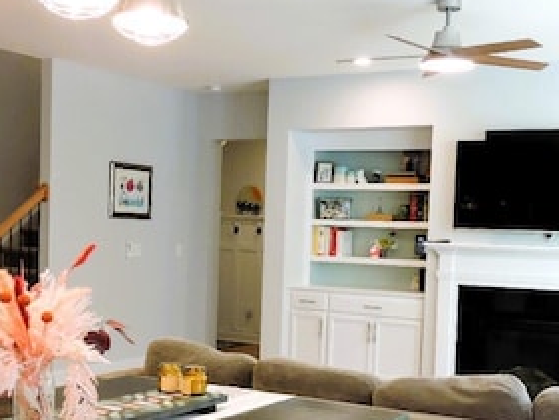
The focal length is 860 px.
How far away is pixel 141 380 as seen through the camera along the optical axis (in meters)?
2.85

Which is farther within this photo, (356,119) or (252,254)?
(252,254)

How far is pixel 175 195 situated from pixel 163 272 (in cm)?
76

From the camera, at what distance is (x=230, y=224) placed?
10.1 m

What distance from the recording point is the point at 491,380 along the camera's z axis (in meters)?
3.25

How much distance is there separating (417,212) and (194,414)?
17.4 ft

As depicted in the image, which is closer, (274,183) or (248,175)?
(274,183)

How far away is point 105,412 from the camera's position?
2256mm

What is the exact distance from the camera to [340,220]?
7.74 meters

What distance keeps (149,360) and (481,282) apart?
3467mm

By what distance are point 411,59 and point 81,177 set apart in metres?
2.92

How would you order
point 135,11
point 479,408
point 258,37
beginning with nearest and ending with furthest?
point 135,11 < point 479,408 < point 258,37

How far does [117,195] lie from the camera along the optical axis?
7.66m

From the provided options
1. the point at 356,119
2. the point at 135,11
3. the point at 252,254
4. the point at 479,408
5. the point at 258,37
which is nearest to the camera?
the point at 135,11

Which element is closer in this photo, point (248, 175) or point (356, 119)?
point (356, 119)

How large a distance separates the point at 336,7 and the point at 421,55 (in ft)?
4.37

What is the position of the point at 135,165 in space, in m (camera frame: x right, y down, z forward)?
(-1.30, -0.39, 7.86)

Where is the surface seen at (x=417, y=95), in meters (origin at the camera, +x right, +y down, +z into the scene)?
(1.11, -0.91, 7.04)

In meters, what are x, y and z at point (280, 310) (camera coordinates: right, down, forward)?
(0.01, 0.90, 7.57)

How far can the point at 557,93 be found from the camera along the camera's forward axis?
6.49m

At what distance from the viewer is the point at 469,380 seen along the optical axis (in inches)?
129

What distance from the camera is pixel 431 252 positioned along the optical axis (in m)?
6.84

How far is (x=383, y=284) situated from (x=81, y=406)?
5.98 metres
